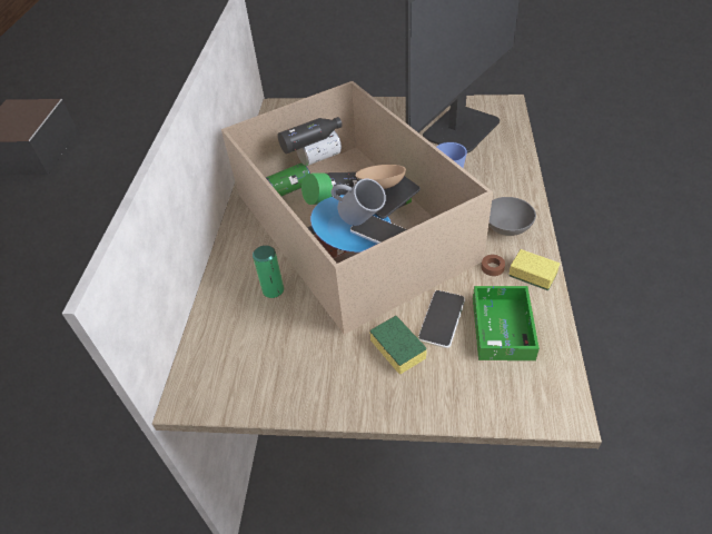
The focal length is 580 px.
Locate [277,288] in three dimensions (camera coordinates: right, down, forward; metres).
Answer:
(-0.185, 0.051, 1.381)

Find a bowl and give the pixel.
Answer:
(382,174)

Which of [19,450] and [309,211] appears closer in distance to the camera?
[309,211]

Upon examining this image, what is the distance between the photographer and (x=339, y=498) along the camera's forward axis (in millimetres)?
1853

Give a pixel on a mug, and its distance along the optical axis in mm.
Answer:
[366,197], 1358 mm

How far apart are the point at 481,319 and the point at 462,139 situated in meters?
0.688

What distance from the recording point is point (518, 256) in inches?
54.78

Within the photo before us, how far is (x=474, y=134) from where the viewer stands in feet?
5.884

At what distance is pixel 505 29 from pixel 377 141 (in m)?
0.555

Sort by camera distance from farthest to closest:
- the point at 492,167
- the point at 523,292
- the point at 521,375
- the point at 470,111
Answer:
the point at 470,111 → the point at 492,167 → the point at 523,292 → the point at 521,375

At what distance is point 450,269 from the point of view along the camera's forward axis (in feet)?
4.539

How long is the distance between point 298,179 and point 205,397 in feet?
2.215

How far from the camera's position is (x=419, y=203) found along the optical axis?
5.204 ft

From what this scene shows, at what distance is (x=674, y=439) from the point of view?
6.286 feet

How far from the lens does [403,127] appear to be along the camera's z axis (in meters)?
1.490

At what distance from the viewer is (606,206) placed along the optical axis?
8.866 ft

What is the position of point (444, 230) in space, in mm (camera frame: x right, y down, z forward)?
(193, -79, 1274)

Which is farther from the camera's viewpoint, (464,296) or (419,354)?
(464,296)

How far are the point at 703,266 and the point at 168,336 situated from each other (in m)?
2.180
